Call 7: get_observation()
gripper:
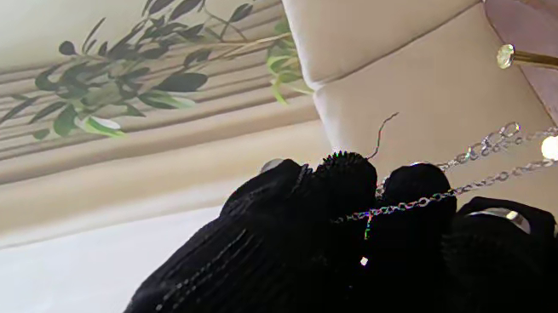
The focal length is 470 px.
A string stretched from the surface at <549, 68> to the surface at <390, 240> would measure 129 mm.
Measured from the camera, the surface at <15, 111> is 541 mm away.
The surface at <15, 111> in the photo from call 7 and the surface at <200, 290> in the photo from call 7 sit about 541 mm from each other.
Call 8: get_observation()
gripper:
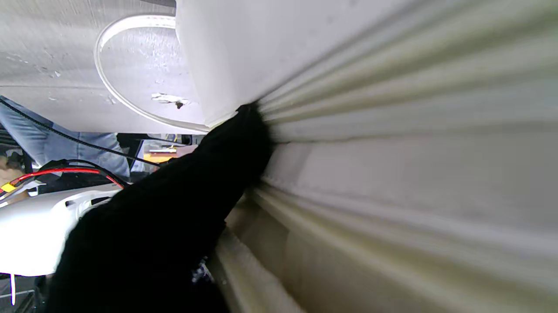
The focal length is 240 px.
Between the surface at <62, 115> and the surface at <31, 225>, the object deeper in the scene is the surface at <62, 115>.
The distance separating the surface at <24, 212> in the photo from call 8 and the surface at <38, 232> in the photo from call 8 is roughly 29 mm.
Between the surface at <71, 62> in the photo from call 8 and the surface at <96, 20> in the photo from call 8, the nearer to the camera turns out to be the surface at <96, 20> in the photo from call 8.
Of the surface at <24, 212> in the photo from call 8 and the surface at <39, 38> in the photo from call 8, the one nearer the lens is the surface at <39, 38> in the photo from call 8.
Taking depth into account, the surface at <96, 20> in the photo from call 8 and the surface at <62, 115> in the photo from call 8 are 355 mm apart.
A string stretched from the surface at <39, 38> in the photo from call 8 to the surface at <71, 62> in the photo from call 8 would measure 44 mm.
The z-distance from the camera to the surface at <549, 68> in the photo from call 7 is 186 mm.
